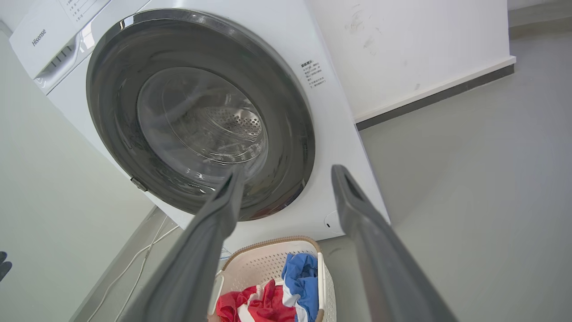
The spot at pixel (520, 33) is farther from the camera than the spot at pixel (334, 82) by 0.63 m.
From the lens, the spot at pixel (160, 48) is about 0.36 m away.
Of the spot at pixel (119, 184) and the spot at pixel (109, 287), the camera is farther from the spot at pixel (119, 184).
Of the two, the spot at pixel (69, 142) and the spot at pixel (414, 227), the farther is the spot at pixel (69, 142).
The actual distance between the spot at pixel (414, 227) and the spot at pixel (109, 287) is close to 1.40 m.
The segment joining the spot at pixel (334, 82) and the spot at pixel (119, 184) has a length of 1.35 m.
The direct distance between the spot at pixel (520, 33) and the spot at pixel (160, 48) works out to 1.61 m.
